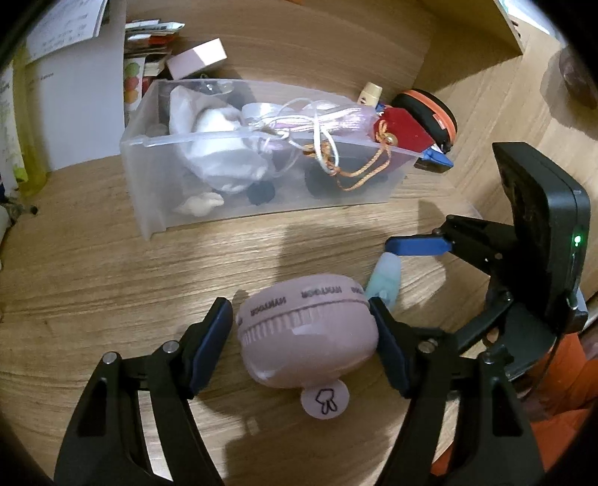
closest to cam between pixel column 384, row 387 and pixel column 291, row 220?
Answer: pixel column 384, row 387
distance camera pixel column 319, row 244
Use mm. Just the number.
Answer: 181
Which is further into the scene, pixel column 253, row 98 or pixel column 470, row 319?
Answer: pixel column 253, row 98
